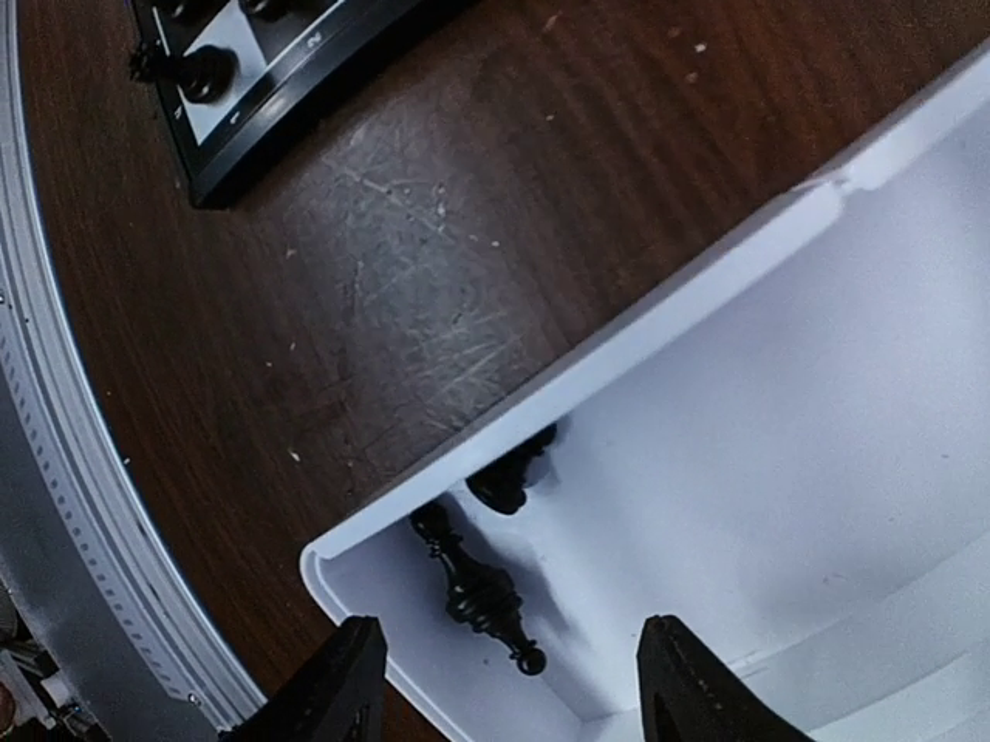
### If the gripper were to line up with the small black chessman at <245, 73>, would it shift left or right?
left

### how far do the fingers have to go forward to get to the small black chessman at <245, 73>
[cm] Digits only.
7.5

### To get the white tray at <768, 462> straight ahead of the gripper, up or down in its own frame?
up

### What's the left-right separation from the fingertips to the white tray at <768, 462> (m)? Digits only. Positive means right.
0.059

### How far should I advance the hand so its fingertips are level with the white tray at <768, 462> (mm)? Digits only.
28

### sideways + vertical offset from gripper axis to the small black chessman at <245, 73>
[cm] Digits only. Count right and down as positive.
-7.2, -11.4

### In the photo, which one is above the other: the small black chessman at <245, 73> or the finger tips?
the small black chessman at <245, 73>

